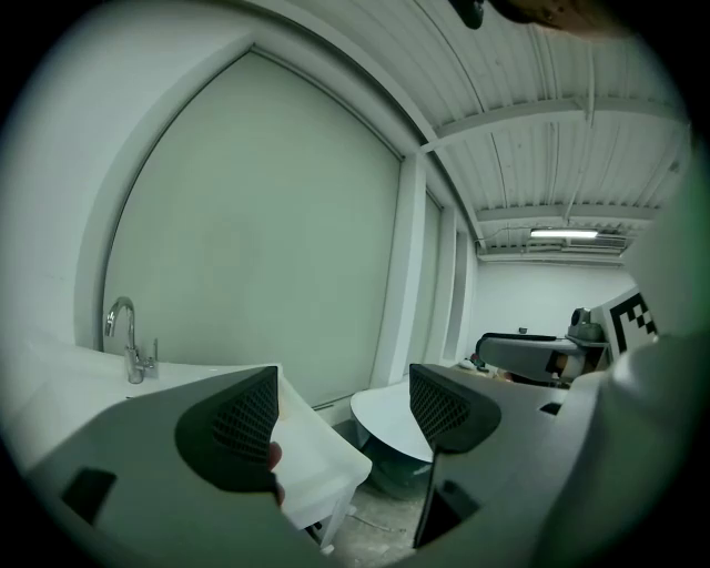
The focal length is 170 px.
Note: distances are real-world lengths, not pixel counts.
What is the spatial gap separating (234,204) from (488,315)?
421.6cm

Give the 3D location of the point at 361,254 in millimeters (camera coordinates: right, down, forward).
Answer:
(61, -182, 1040)

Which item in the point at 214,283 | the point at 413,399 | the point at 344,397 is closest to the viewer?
the point at 413,399

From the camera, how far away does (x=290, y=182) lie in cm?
70.4

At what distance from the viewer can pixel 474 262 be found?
2.813 metres

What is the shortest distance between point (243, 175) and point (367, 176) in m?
0.799

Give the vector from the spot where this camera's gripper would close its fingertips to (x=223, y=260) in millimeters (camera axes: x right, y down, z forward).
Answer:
(-501, -144, 445)

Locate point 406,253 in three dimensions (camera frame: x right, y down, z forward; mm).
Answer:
(401, -219, 1175)

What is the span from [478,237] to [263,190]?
3395mm

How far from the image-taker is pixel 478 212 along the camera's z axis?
213.3 centimetres

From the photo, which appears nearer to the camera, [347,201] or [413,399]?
[413,399]

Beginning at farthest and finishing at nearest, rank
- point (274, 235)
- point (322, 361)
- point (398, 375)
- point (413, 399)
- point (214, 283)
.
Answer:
point (398, 375) → point (322, 361) → point (274, 235) → point (214, 283) → point (413, 399)

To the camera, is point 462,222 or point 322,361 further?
point 462,222

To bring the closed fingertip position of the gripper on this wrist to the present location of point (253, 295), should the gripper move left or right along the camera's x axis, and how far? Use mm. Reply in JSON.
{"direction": "left", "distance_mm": 415}

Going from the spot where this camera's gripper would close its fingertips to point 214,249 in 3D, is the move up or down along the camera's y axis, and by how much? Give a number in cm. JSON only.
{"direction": "up", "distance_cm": 18.5}

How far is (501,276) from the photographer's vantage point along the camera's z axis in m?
2.852

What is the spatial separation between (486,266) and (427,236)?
2586mm

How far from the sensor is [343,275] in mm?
955

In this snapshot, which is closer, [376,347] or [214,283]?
[214,283]

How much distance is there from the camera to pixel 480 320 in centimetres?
300.5

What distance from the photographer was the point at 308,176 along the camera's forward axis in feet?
2.514

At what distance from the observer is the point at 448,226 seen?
187.3 cm

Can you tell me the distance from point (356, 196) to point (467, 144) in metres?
1.401

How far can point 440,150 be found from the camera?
3.989 ft

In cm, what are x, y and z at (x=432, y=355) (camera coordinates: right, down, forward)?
(93.0, 83.0, 173.9)

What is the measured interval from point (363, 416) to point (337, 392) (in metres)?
0.376

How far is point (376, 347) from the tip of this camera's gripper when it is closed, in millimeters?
1181
